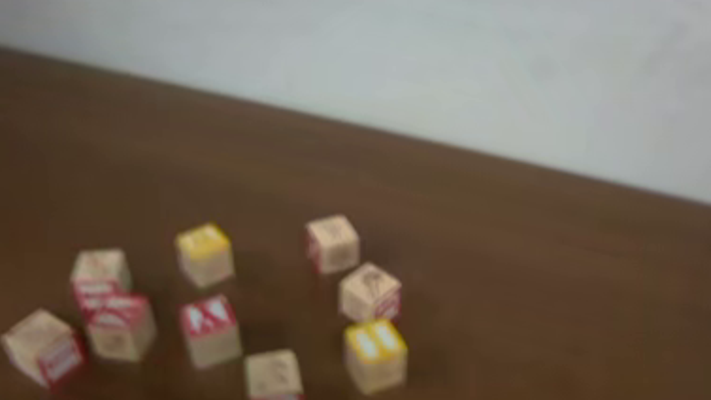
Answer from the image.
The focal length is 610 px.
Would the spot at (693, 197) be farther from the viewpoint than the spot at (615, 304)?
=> yes
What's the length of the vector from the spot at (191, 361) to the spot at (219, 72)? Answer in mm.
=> 411mm
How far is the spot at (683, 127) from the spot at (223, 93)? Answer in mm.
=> 499mm
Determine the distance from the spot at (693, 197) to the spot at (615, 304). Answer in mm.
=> 194mm
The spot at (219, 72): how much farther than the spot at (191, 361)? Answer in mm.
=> 316mm
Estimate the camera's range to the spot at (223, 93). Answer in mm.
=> 741mm
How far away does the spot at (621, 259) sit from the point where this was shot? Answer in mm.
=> 509mm
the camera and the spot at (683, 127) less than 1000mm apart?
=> yes
